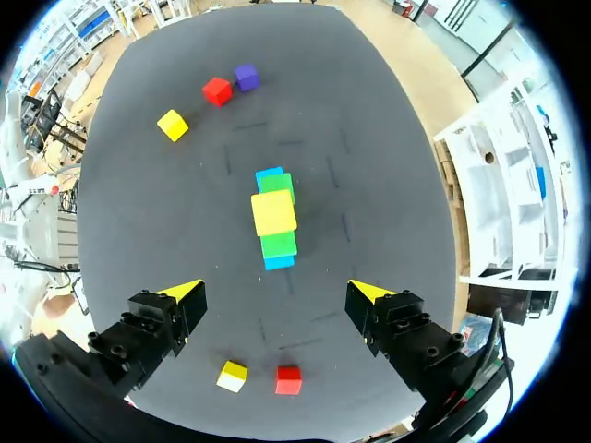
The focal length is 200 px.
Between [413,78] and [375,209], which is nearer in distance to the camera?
[375,209]

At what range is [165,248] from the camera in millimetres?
221

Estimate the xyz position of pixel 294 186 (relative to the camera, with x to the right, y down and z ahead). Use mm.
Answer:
(14, -35, 241)

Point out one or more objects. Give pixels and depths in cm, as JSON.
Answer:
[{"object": "top yellow cube", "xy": [273, 213], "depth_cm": 14.6}]

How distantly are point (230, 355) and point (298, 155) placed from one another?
0.29m

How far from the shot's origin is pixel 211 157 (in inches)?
9.45

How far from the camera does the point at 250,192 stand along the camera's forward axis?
23.7 centimetres

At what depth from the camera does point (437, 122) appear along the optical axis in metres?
1.14

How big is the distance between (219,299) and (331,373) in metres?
0.20

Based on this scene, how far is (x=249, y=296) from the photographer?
22.1 cm

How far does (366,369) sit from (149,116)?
0.55 m

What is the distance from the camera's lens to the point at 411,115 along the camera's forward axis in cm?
27.1

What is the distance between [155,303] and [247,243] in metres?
0.17

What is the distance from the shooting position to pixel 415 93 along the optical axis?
1163mm

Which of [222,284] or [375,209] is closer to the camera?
[222,284]

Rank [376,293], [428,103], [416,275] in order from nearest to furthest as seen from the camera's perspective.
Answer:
[376,293]
[416,275]
[428,103]

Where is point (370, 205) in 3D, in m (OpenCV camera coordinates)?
(0.117, -0.013, 0.244)

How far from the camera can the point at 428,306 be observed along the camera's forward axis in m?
0.23
